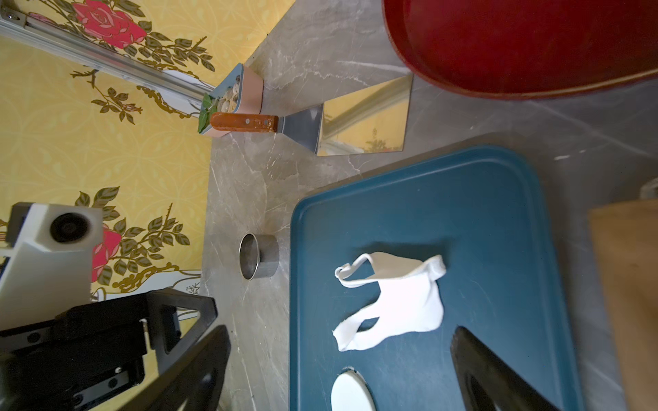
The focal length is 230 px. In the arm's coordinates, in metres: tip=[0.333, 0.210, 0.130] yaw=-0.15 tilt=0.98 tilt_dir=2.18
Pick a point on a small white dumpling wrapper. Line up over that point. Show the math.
Small white dumpling wrapper: pixel (350, 394)
Spot straight below the gripper: (449, 300)
Gap right in the picture ≈ -0.100 m
Gap up in the picture ≈ -0.096 m
Picture right, in the arm's axes = (cos(yaw), sin(yaw)) = (cos(-0.15), sin(-0.15)) = (0.989, -0.149)
Picture up, in the arm's axes = (-sin(yaw), cos(yaw)) = (0.149, 0.989)
Move = gap right * picture right + gap up * picture up = -0.100 * (0.989, -0.149) + (-0.096) * (0.149, 0.989) = (-0.113, -0.080) m
Target = tip + move = (0.333, 0.210) + (-0.113, -0.080) = (0.220, 0.130) m
Distance to move = sqrt((-0.113)^2 + (-0.080)^2) = 0.138 m
Lined up to begin with (within 0.02 m)? 0.138 >= 0.02, so no
